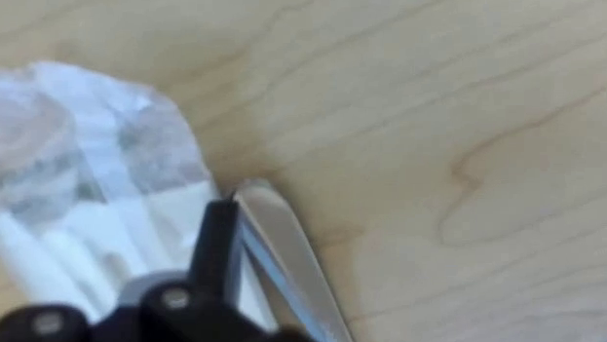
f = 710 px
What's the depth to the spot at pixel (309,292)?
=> The spot at pixel (309,292) is at a depth of 18.2 centimetres.
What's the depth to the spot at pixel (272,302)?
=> The spot at pixel (272,302) is at a depth of 18.3 centimetres.
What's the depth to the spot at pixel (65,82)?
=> The spot at pixel (65,82) is at a depth of 15.4 centimetres.
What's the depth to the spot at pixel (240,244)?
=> The spot at pixel (240,244) is at a depth of 15.2 centimetres.
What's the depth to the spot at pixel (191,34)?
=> The spot at pixel (191,34) is at a depth of 15.5 centimetres.
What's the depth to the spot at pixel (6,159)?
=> The spot at pixel (6,159) is at a depth of 15.9 centimetres.
